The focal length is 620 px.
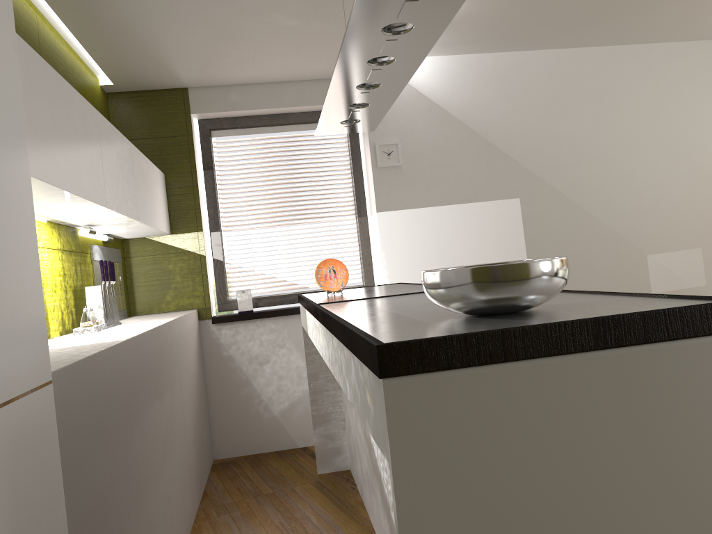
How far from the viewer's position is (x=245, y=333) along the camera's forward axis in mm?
4446

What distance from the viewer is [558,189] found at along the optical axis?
15.3ft

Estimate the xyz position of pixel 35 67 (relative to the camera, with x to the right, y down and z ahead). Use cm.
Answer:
(-102, -64, 197)

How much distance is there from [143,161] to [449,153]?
2.16 metres

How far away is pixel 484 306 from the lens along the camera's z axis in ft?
4.01

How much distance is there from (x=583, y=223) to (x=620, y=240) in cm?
33

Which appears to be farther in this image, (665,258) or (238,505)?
(665,258)

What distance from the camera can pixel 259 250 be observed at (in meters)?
4.66

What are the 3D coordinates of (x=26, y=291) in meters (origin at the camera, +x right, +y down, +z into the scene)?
(-0.74, 0.06, 1.38)

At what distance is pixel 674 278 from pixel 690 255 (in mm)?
221

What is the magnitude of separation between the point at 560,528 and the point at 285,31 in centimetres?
323

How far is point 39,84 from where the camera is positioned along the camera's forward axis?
6.56 ft

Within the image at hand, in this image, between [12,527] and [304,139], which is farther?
[304,139]

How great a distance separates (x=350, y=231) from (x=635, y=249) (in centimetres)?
219

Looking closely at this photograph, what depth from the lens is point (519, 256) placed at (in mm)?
4618

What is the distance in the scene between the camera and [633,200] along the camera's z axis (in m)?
4.75

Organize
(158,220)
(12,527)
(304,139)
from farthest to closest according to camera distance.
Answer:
(304,139) → (158,220) → (12,527)

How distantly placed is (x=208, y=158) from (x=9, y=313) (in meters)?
3.45

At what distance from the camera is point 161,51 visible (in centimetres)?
368

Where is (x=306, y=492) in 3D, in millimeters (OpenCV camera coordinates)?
(-283, 1300, 3554)

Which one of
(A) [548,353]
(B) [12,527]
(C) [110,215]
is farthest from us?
(C) [110,215]

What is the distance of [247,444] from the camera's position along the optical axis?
14.6ft
